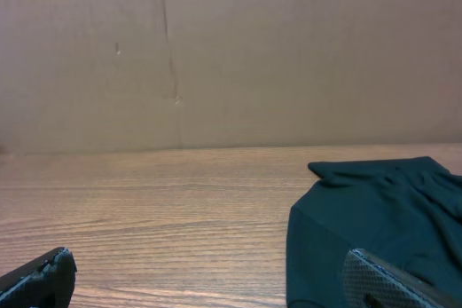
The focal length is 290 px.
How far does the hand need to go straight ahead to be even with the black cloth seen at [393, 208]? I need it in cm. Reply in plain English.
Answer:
25.9 cm ahead.
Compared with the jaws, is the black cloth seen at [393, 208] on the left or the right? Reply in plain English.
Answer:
Right for the black cloth seen at [393, 208].
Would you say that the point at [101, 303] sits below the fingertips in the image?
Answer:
Yes.
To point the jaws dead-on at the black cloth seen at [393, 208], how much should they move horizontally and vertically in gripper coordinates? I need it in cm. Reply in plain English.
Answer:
It's 25.2 cm to the right and 15.4 cm down in the gripper's frame.
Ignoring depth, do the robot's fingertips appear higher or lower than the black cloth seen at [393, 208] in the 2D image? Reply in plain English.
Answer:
The robot's fingertips are lower in the 2D image.
